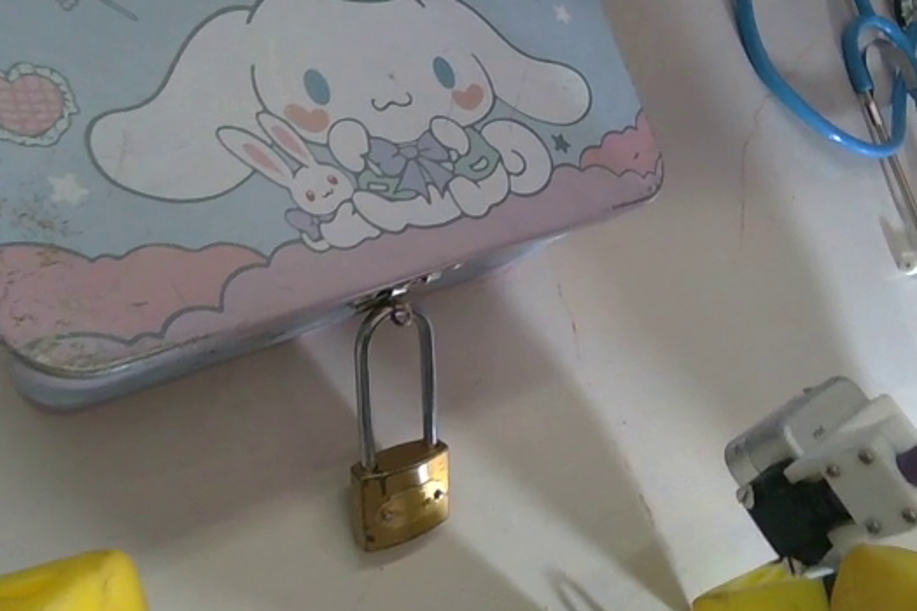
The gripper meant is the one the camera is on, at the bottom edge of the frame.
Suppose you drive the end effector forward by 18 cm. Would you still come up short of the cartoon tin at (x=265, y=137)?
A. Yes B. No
B.
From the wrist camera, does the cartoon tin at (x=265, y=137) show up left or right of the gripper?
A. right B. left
B.
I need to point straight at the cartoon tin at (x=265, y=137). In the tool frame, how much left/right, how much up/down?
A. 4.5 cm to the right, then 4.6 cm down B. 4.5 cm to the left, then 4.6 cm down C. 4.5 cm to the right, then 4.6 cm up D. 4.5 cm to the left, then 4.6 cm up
D.
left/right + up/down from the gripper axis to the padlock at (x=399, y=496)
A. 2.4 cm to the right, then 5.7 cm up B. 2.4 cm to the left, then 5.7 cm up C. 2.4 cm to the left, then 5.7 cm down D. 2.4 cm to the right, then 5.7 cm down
C.
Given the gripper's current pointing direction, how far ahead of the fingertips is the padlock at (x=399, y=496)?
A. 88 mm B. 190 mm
A.
